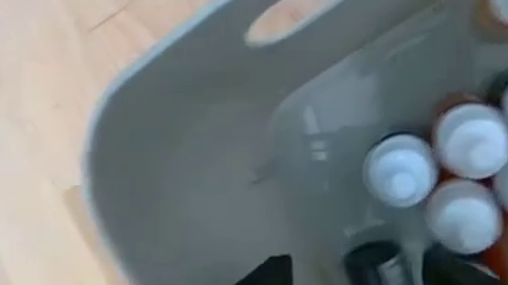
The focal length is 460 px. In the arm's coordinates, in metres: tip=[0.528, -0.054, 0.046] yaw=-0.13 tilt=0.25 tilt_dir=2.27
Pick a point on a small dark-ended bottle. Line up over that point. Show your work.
Small dark-ended bottle: pixel (379, 284)
Spot straight below the gripper: (366, 225)
Error right in the picture ≈ 0.005 m
Error up in the picture ≈ -0.014 m
Picture right, in the arm's axes = (cos(yaw), sin(yaw)) = (cos(-0.13), sin(-0.13)) = (0.992, -0.130)
Picture up, in the arm's axes = (-sin(yaw), cos(yaw)) = (0.130, 0.992)
Move = error right * picture right + error up * picture up = 0.005 * (0.992, -0.130) + (-0.014) * (0.130, 0.992) = (0.003, -0.015) m
New position = tip + move = (0.528, -0.054) + (0.003, -0.015) = (0.531, -0.069) m
Distance to move = sqrt(0.003^2 + (-0.015)^2) = 0.015 m
Lined up before moving (within 0.02 m)? 0.015 < 0.02, so yes
